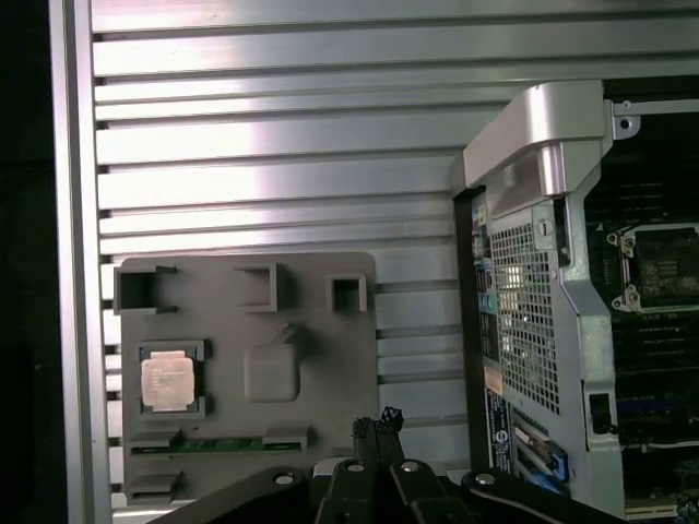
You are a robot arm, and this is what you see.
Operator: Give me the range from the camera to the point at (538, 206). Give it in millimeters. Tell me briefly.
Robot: Close to 243 millimeters.
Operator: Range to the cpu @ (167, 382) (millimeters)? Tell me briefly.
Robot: Roughly 355 millimeters.
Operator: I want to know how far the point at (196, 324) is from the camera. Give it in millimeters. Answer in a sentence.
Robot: Its depth is about 372 millimeters.
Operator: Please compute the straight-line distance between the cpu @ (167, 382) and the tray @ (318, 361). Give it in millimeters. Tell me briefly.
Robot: Around 125 millimeters.
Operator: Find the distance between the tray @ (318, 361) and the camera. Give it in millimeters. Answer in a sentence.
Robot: It's 373 millimeters away.
